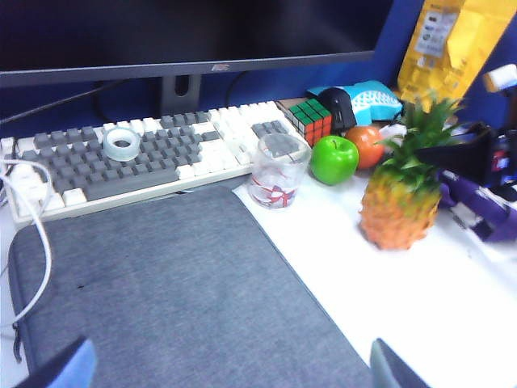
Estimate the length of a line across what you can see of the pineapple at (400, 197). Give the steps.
Physical span ≈ 19.4 cm
Edges: (387, 248), (424, 111)
Span in pixels = √((424 − 387)² + (248 − 111)²) = 142 px
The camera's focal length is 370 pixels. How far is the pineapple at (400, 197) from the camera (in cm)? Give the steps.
Distance = focal length × physical span / span in pixels = 370 × 19.4 / 142 = 50.5 cm
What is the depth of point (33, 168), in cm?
44.9
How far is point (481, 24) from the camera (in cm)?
71.6
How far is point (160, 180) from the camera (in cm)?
49.1
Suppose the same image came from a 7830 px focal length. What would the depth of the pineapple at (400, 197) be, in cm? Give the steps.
Distance = focal length × physical span / span in pixels = 7830 × 19.4 / 142 = 1069.7 cm
